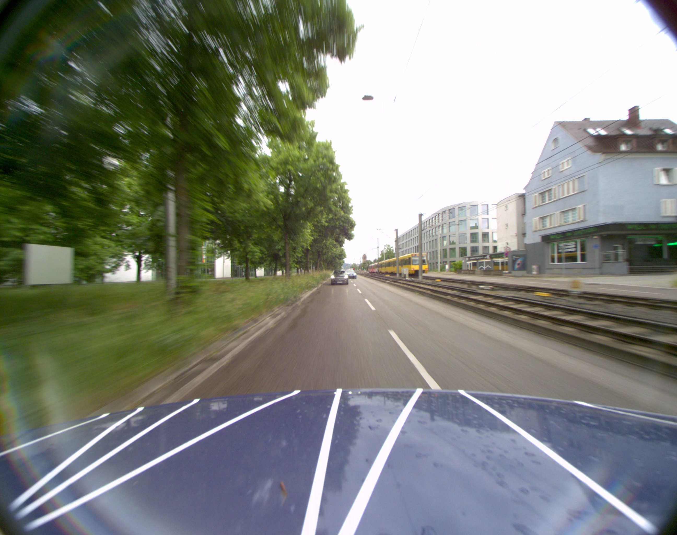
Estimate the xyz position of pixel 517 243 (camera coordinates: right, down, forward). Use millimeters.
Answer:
(28463, -4278, 38058)

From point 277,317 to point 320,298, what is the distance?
18.3 feet

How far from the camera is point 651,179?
22812 mm

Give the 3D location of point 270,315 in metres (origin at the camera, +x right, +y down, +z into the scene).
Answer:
(-2.29, 1.49, 7.85)

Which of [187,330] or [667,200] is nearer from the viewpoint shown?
[187,330]

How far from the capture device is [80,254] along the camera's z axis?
741 inches

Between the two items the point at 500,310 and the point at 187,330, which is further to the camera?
the point at 500,310

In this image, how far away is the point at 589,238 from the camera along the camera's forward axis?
937 inches

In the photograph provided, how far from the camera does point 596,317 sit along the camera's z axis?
6915 mm

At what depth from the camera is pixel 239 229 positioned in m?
17.2

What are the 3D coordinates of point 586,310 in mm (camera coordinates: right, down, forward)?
(8132, 1346, 7832)

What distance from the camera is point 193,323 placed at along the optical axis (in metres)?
4.18

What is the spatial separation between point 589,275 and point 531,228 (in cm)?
957

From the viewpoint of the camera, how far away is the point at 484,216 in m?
60.1

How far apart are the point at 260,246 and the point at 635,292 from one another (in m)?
29.5

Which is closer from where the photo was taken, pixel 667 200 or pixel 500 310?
pixel 500 310

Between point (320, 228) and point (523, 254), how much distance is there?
78.7 ft

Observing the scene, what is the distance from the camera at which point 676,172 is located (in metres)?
22.7

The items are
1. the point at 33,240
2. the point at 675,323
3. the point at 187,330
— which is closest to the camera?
the point at 187,330

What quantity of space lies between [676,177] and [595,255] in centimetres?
1037

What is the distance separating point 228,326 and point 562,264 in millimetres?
34934

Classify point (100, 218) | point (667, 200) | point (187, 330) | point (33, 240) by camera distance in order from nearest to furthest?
point (187, 330) → point (100, 218) → point (33, 240) → point (667, 200)

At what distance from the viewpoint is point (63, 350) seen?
2508 mm
